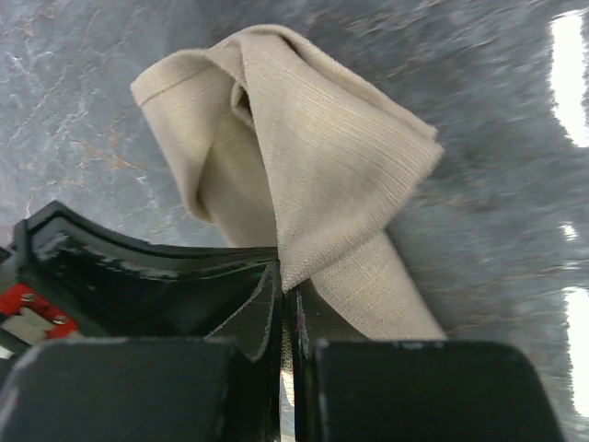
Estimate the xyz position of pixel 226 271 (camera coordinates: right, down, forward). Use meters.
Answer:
(-0.027, 0.020, 0.146)

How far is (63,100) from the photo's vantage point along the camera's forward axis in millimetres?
218

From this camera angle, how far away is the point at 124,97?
196 mm

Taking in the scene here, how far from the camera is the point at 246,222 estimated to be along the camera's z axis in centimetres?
19.3

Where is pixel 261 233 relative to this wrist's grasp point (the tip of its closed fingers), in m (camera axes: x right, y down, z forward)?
(-0.015, -0.015, 0.044)

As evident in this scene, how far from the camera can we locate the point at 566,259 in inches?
5.67

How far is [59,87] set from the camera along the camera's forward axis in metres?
0.213

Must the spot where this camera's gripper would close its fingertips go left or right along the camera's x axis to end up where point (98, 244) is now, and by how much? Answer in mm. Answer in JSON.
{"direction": "left", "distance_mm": 60}

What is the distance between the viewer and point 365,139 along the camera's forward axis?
12.8cm

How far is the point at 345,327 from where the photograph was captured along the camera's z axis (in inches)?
3.35

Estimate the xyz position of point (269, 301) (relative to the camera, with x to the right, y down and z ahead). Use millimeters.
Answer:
(-7, 23, 102)

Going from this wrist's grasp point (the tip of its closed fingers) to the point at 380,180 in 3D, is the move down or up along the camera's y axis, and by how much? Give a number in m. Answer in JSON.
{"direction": "up", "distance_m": 0.035}

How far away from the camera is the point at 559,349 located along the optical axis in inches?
6.57

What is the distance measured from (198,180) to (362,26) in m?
0.102

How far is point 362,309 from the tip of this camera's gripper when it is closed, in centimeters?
4.6

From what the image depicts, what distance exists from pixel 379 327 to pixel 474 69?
115mm

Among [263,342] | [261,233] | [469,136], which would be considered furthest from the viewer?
[261,233]

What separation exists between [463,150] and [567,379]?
5.10 inches

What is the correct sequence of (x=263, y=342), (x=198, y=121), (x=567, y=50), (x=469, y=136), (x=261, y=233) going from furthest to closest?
(x=261, y=233), (x=198, y=121), (x=469, y=136), (x=567, y=50), (x=263, y=342)

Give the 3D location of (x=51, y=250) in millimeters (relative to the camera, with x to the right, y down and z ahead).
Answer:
(-67, 8, 99)

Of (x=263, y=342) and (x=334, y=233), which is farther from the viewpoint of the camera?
(x=334, y=233)

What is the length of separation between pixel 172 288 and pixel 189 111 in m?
0.082

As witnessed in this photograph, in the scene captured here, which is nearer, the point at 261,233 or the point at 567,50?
the point at 567,50

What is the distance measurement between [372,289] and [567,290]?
81mm

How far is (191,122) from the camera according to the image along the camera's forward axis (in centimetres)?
16.5

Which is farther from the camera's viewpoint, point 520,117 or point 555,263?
point 555,263

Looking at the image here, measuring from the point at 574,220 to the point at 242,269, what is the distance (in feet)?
0.430
